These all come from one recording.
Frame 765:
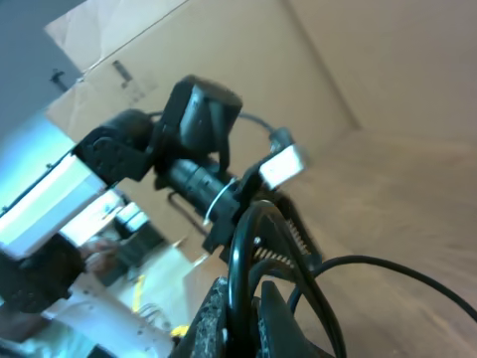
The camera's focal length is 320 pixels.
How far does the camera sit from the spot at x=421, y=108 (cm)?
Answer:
74.9 cm
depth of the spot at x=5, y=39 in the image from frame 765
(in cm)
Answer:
268.6 cm
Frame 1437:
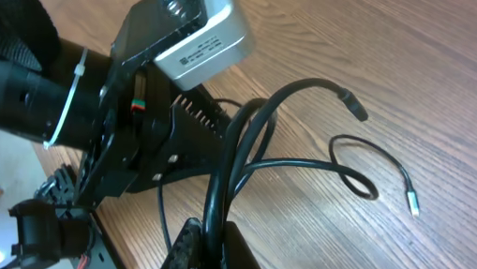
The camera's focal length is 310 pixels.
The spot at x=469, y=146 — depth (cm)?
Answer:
39.6 cm
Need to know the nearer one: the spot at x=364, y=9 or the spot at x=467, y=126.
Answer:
The spot at x=467, y=126
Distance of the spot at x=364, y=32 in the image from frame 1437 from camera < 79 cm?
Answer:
Yes
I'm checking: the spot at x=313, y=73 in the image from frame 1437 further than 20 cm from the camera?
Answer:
Yes
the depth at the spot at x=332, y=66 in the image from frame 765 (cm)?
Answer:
97.6 cm
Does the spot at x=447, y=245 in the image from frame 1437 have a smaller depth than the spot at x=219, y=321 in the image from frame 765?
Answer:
No
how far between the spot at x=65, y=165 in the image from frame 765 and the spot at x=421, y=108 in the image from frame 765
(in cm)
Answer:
75.8 cm
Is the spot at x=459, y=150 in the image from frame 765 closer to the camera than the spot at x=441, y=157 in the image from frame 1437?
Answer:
No
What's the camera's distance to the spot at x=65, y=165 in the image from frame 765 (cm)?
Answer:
34.3 cm
